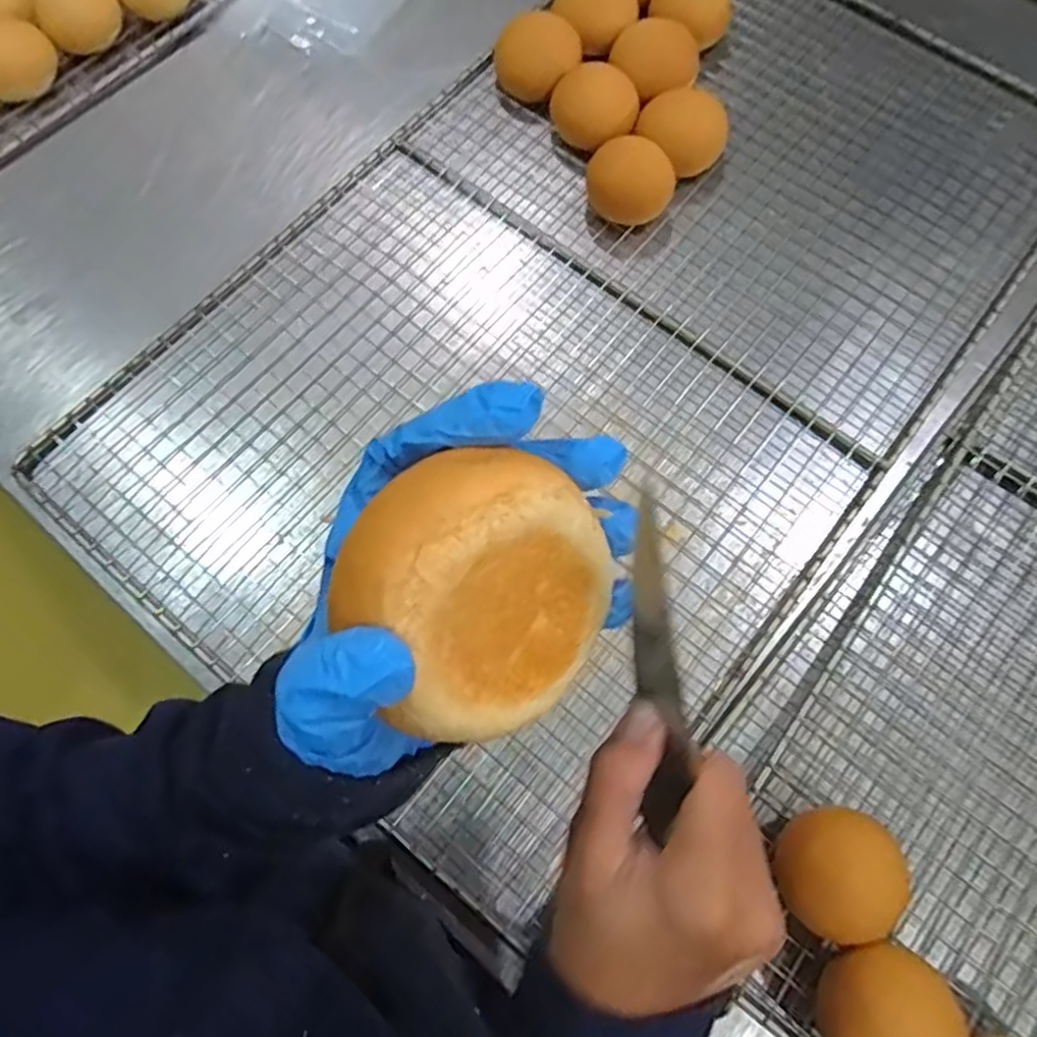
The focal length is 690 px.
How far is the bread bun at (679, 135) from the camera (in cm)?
63.6
